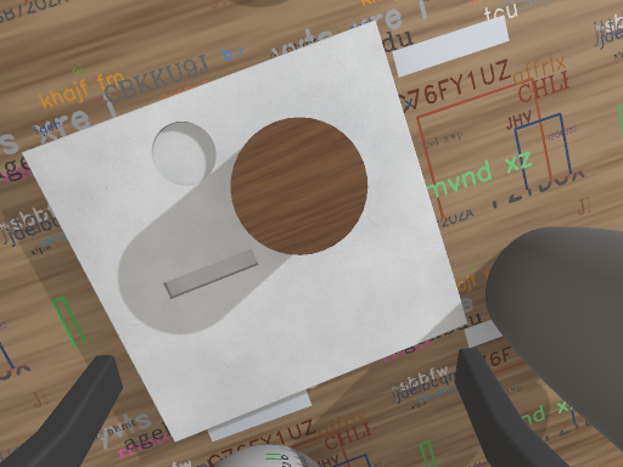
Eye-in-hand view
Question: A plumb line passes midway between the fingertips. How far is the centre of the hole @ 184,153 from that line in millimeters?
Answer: 71

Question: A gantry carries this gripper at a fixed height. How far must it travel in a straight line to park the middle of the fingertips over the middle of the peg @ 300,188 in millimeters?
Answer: 47

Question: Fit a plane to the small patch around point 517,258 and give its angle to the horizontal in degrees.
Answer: 82

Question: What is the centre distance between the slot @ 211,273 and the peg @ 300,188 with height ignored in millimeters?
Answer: 58

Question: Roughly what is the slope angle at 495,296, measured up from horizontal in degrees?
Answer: 81

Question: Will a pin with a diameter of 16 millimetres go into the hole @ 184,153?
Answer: Yes

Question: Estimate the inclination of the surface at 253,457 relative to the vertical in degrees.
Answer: 13

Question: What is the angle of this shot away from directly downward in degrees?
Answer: 13

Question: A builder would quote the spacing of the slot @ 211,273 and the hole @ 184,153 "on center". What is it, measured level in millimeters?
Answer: 56

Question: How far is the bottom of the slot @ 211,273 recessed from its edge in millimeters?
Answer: 4

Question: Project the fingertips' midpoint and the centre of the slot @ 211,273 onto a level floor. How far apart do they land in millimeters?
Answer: 31

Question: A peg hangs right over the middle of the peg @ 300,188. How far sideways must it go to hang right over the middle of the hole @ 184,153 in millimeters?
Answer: 49

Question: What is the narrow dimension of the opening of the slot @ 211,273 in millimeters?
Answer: 8

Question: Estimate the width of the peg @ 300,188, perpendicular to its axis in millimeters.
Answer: 52

